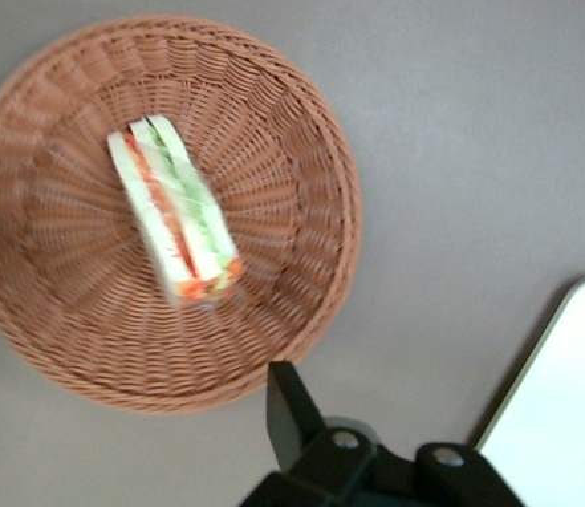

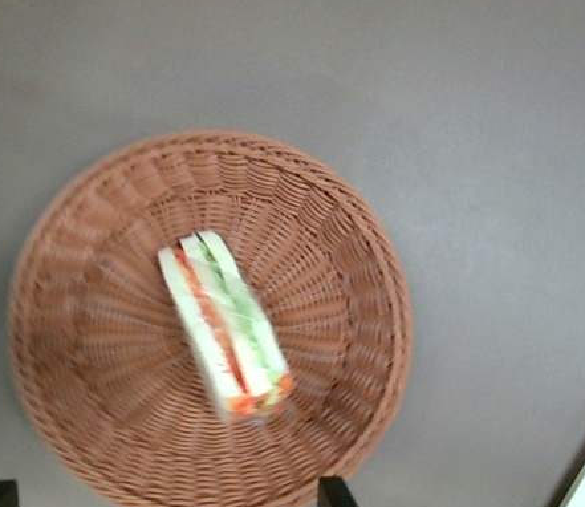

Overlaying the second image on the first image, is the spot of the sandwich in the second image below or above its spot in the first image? Below.
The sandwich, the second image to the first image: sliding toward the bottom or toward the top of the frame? Toward the top.
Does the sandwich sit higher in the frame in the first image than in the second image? Yes.
